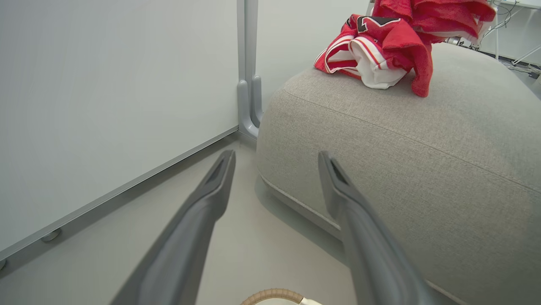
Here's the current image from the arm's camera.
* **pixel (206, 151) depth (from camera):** 72.4 centimetres
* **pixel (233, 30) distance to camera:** 55.5 centimetres
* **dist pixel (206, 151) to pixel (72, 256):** 42.9 centimetres
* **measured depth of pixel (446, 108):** 31.2 centimetres
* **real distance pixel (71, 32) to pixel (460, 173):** 61.2 centimetres
